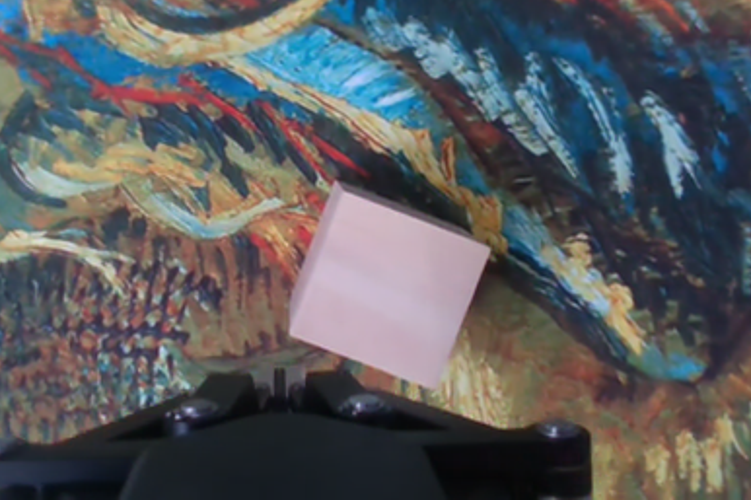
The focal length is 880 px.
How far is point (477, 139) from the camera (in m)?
0.381
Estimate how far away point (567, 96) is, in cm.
38.1
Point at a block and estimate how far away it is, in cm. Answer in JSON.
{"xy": [392, 269], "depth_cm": 32.7}
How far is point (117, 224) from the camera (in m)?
0.382
